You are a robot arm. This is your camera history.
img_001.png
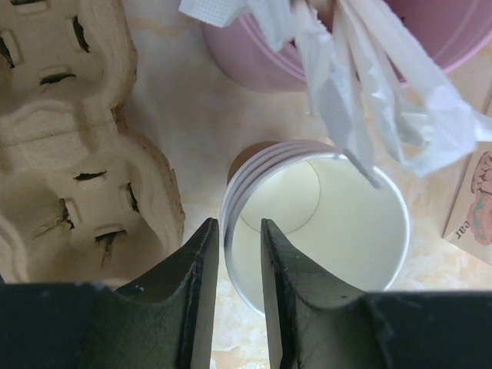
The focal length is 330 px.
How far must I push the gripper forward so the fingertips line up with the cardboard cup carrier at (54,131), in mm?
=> The axial distance from the jaws to the cardboard cup carrier at (54,131) is 54 mm.
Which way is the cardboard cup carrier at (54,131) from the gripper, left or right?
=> Aligning the TCP with the cardboard cup carrier at (54,131) requires a shift to the left.
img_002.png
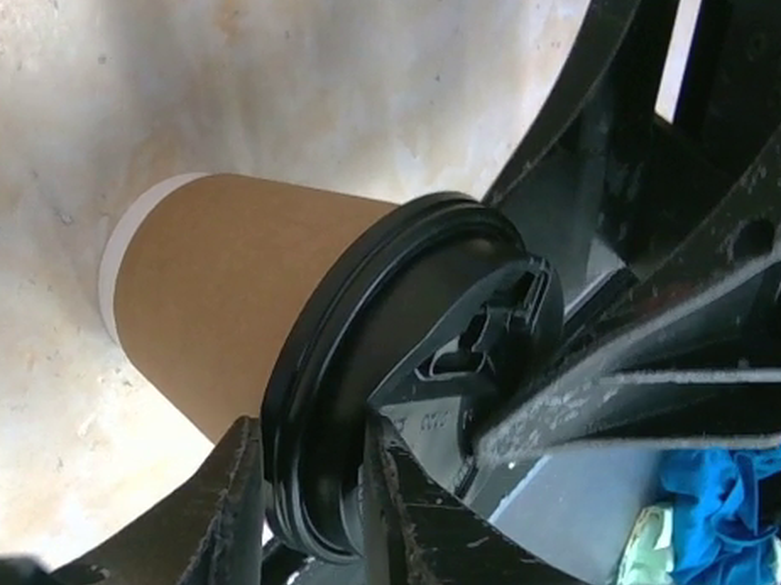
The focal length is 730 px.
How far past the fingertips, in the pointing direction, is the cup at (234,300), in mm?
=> The approach depth from the fingertips to the cup at (234,300) is about 29 mm.
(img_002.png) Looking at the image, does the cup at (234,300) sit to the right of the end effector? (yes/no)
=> No
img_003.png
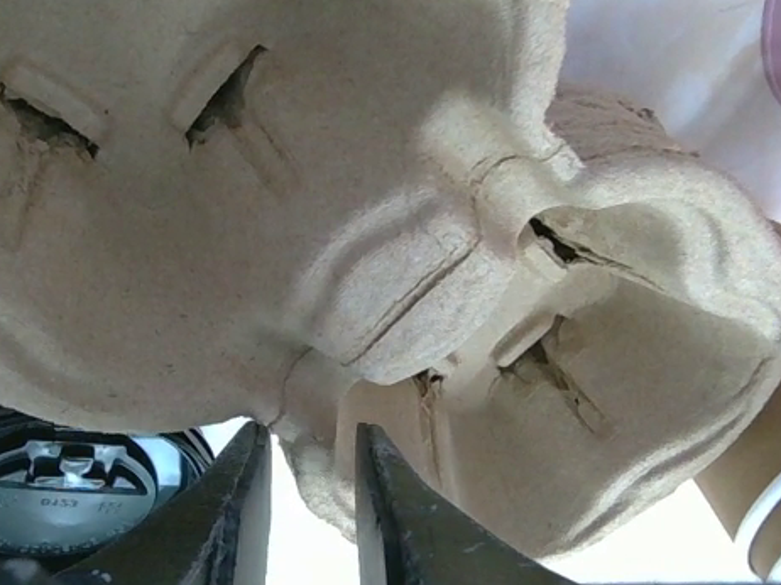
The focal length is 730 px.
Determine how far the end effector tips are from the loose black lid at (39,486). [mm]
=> The straight-line distance between the gripper tips and the loose black lid at (39,486) is 99 mm.
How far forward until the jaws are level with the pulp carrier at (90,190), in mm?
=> The fingertips would draw level with the pulp carrier at (90,190) after a forward move of 33 mm.
